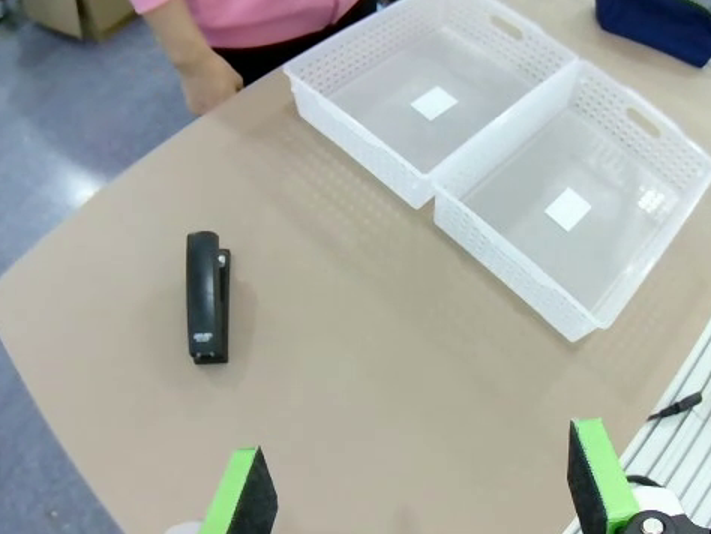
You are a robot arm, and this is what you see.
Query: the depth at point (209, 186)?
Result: 0.587 m.
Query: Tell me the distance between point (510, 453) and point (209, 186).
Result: 0.418 m.
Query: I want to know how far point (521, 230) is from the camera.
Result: 0.566 m.
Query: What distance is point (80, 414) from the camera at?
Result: 0.469 m.
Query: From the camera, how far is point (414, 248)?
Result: 0.556 m.
